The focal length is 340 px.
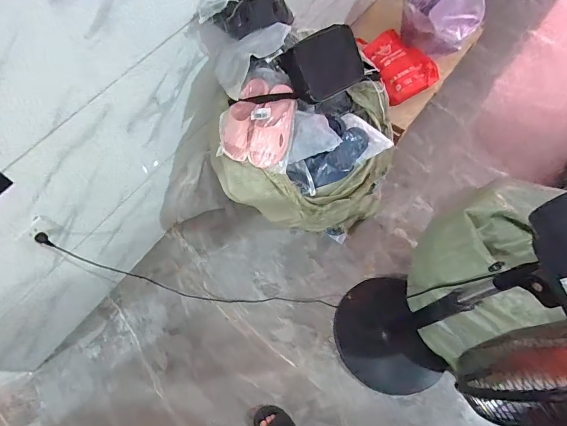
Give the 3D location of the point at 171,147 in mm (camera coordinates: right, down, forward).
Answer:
(-400, -234, 1200)

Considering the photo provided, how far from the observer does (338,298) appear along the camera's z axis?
140.6cm

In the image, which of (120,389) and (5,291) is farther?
(120,389)

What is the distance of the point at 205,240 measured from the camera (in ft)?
4.84

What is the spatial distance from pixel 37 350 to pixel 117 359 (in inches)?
11.49

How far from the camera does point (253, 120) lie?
1.02 m

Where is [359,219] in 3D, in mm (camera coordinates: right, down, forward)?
(322, 26, 1516)

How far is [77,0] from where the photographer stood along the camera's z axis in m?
0.67

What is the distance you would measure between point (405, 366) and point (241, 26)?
1.27 metres

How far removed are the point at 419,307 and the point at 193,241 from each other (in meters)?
0.92

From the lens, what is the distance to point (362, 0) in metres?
1.90

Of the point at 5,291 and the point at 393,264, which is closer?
the point at 5,291

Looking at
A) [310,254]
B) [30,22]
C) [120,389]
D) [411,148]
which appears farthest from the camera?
[411,148]

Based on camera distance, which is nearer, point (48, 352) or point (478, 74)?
point (48, 352)

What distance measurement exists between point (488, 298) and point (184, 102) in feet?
3.37

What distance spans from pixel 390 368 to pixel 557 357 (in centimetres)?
87.2

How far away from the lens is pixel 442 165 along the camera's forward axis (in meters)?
1.79

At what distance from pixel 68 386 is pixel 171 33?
1.26 m

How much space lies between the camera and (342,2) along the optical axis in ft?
5.61

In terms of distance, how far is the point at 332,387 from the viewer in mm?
1275

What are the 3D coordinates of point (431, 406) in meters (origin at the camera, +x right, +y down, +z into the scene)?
(0.515, 0.679, 1.269)

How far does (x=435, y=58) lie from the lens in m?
1.69

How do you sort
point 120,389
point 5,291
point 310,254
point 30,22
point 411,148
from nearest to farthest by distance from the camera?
1. point 30,22
2. point 5,291
3. point 120,389
4. point 310,254
5. point 411,148
